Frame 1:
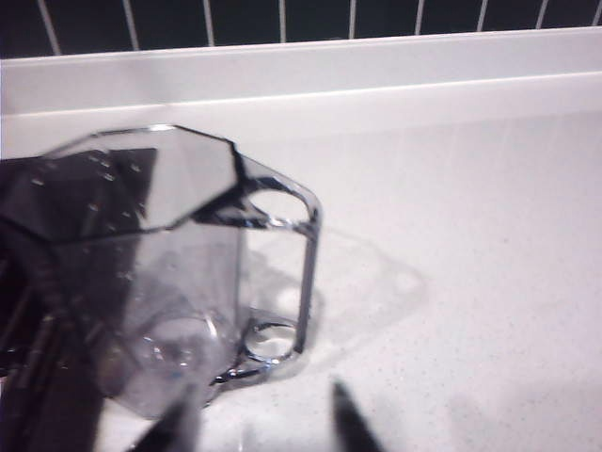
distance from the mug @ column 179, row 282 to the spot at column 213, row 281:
1.3cm
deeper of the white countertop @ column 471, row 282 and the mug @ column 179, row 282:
the white countertop
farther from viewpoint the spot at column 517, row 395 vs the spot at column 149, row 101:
the spot at column 149, row 101
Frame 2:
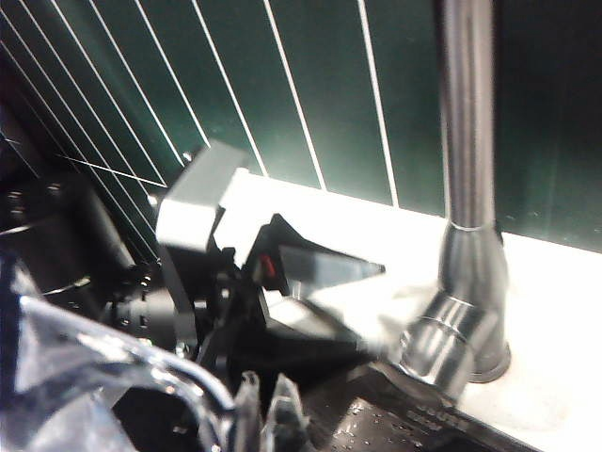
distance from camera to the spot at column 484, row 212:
21.1cm
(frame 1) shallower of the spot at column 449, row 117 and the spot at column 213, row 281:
the spot at column 213, row 281
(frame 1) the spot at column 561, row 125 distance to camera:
42.4cm
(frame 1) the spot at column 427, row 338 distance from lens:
21.4cm
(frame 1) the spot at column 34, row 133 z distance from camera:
41.8cm
